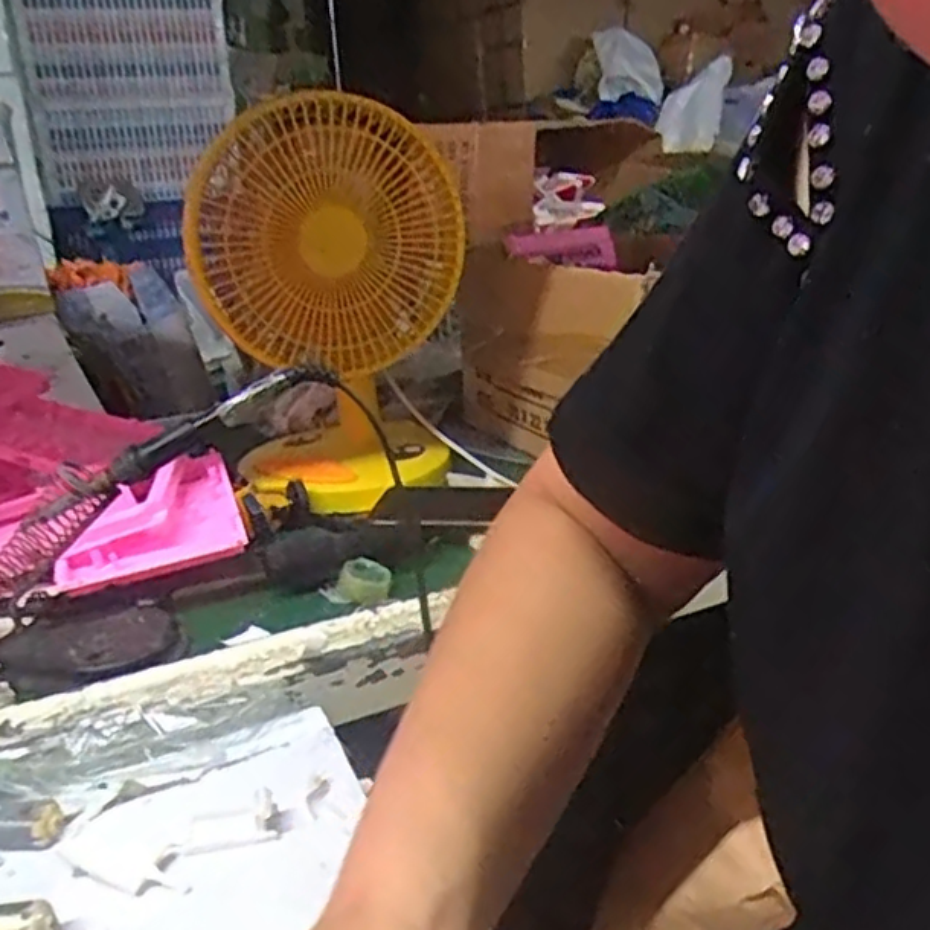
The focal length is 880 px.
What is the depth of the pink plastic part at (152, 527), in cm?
66.2
